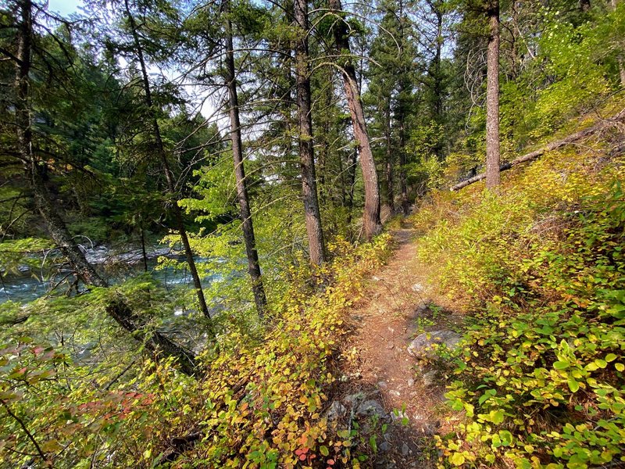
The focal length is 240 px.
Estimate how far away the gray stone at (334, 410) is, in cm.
302.0
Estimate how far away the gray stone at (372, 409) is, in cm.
298.4
